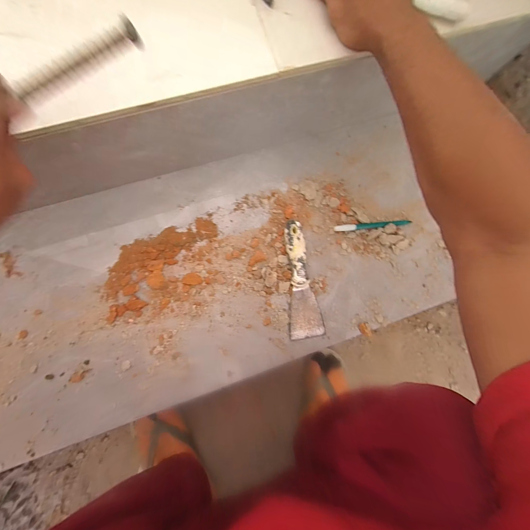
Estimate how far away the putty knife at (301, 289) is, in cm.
40.1
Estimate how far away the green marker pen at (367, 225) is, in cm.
42.8
